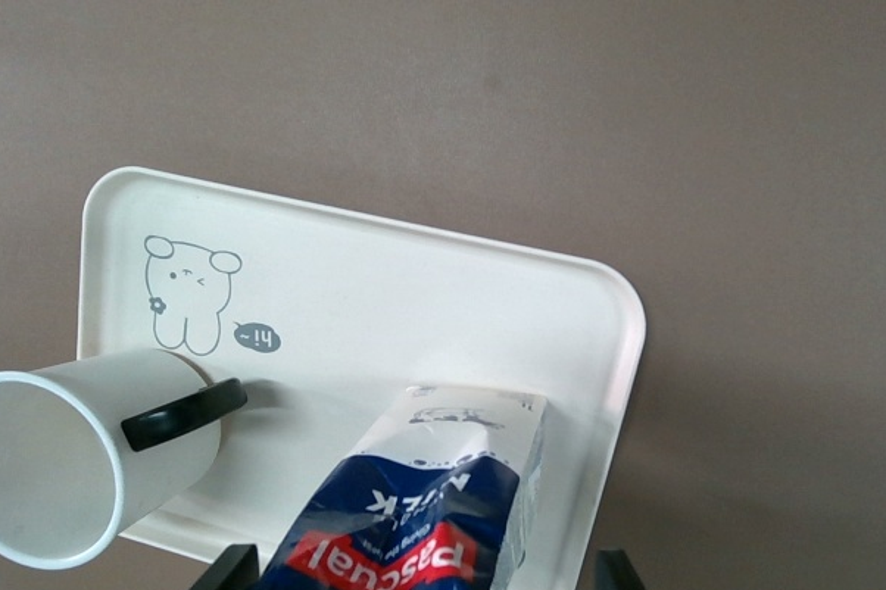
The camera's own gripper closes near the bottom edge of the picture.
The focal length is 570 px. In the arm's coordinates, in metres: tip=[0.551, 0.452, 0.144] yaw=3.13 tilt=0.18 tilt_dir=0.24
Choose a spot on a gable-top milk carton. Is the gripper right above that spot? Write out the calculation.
Gable-top milk carton: at (421, 551)
Spot straight below the gripper: (432, 562)
Error right in the picture: about 0.002 m
Error up in the picture: about 0.014 m
Picture right, in the arm's axes = (cos(yaw), sin(yaw)) = (cos(3.13), sin(3.13)) = (-1.000, 0.012)
Picture up, in the arm's axes = (-sin(yaw), cos(yaw)) = (-0.012, -1.000)
Move = error right * picture right + error up * picture up = 0.002 * (-1.000, 0.012) + 0.014 * (-0.012, -1.000) = (-0.002, -0.014) m
Target = tip + move = (0.551, 0.452) + (-0.002, -0.014) = (0.549, 0.438) m
Distance to move = sqrt((-0.002)^2 + (-0.014)^2) = 0.014 m
Lined up (within 0.02 m)? 0.014 < 0.02, so yes
